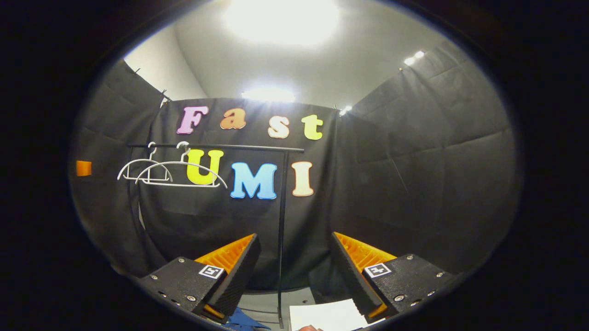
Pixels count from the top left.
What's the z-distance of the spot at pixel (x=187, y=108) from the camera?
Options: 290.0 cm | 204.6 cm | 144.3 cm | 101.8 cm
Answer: 101.8 cm
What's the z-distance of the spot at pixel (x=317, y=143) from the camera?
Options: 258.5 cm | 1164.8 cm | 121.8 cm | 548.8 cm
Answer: 121.8 cm
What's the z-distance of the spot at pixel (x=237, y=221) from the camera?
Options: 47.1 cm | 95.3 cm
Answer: 95.3 cm
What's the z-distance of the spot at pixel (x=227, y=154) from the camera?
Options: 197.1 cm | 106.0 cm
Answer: 106.0 cm
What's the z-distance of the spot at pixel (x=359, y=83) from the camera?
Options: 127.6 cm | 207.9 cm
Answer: 207.9 cm
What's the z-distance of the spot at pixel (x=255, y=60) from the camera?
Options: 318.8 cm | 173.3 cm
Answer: 173.3 cm
